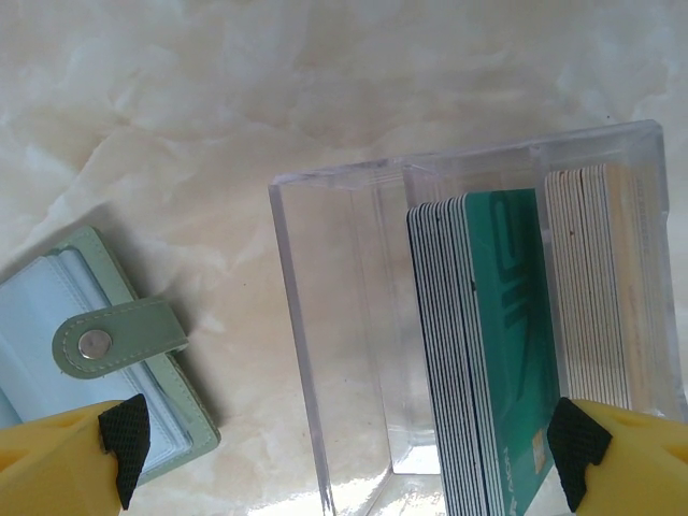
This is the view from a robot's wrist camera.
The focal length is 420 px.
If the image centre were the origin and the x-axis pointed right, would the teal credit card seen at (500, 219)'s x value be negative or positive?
positive
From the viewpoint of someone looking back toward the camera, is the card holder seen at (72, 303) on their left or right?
right
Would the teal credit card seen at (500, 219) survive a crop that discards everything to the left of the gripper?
yes
